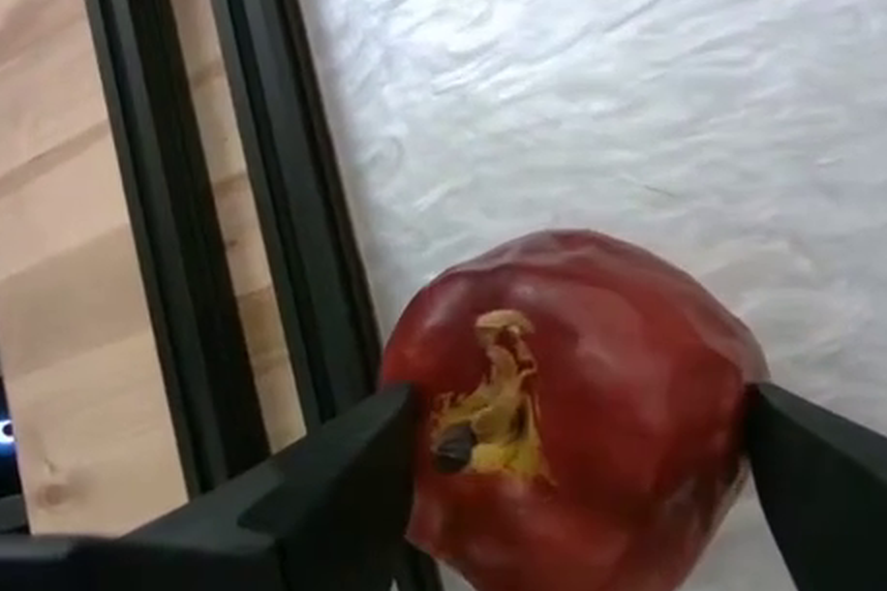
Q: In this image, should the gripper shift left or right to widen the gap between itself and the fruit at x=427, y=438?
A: Right.
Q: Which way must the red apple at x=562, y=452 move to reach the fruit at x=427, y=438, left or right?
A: Left.
